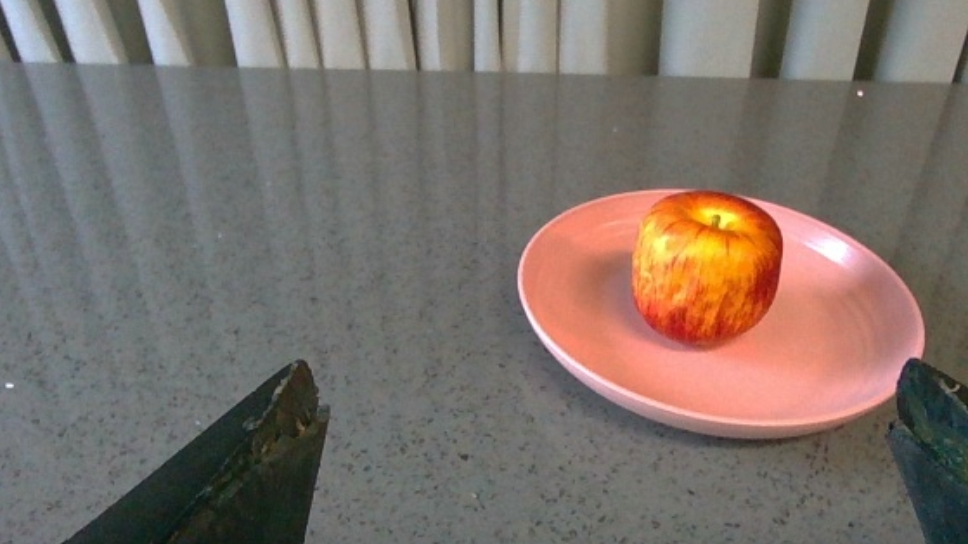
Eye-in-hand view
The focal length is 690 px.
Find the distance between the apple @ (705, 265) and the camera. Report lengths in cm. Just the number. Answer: 29.9
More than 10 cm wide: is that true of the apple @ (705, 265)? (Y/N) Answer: N
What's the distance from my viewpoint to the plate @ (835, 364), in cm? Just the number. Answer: 32.4
